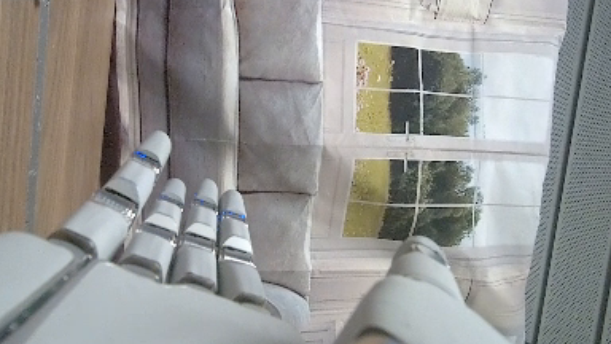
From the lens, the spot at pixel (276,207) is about 66.4 cm away.
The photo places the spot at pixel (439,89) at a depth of 71.4 cm.
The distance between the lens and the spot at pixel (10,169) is 27.2 cm.
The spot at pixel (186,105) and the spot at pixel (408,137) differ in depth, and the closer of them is the spot at pixel (186,105).
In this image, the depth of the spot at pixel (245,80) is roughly 60.4 cm.
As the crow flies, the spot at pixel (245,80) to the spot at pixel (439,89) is 36.5 cm.
